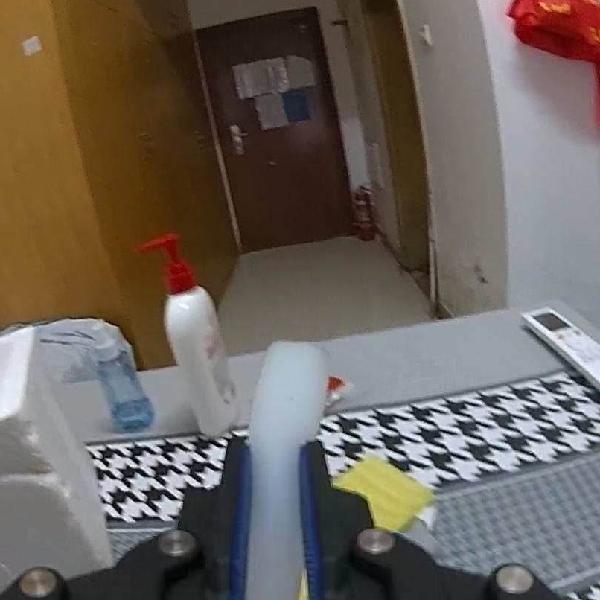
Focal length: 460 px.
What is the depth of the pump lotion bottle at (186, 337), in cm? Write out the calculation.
Physical span ≈ 5.0 cm
Edges: (169, 343), (218, 326)
Span in the image = √((218 - 169)² + (343 - 326)²) = 52 px
Depth = focal length × physical span / span in the image = 460 × 5.0 / 52 = 44.2 cm
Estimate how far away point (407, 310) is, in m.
2.375
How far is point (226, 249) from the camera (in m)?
3.451
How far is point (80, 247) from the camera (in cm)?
143.5
